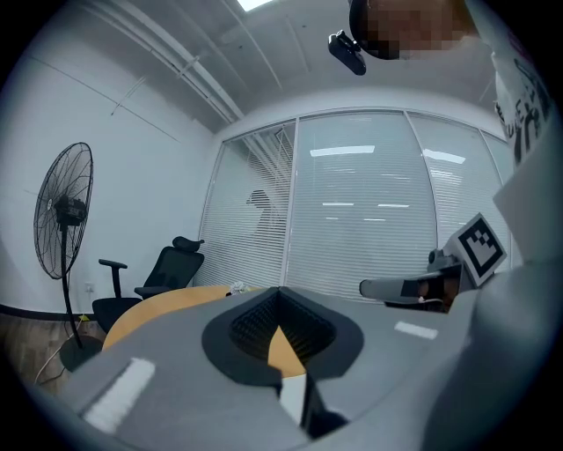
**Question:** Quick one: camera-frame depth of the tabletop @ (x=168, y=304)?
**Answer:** Looks like 42.8 centimeters.

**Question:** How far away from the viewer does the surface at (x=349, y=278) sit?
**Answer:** Depth: 78.5 centimeters.

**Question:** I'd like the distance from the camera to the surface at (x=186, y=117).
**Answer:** About 129.4 centimeters.

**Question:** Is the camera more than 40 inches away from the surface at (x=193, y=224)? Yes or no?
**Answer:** Yes

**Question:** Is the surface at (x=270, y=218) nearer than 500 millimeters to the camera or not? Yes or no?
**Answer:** No

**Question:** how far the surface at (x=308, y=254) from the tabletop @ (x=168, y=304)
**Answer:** The distance is about 88.4 centimeters.

